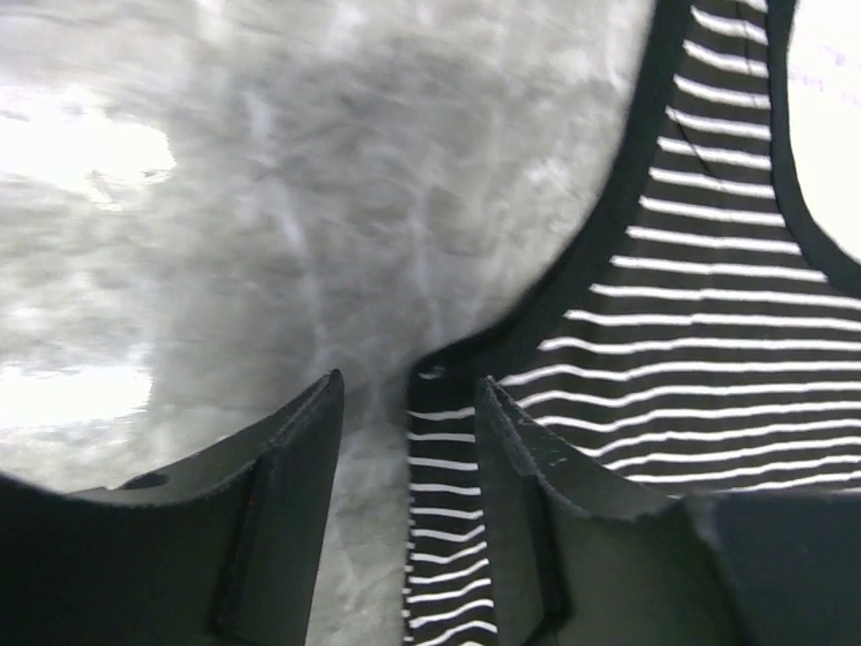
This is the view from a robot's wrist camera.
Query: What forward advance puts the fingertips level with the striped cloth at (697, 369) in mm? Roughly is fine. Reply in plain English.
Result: About 35 mm, forward only.
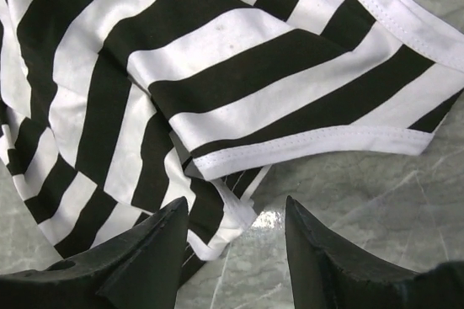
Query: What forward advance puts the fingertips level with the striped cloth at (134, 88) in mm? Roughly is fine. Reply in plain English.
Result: About 67 mm, forward only.
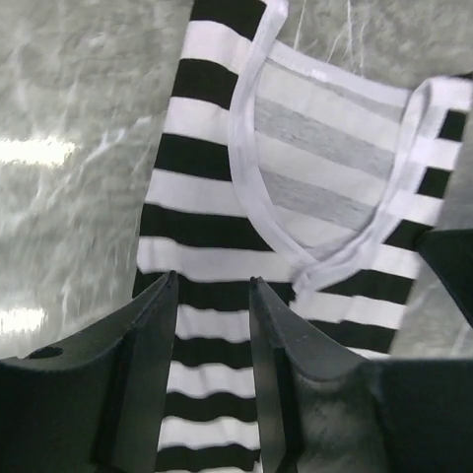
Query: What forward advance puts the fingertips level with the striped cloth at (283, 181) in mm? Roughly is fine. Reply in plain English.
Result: About 98 mm, forward only.
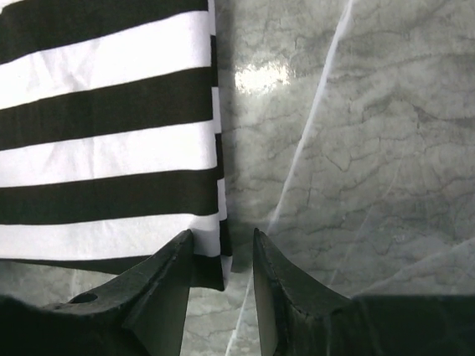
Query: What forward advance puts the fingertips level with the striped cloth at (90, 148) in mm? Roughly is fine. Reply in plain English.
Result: About 34 mm, forward only.
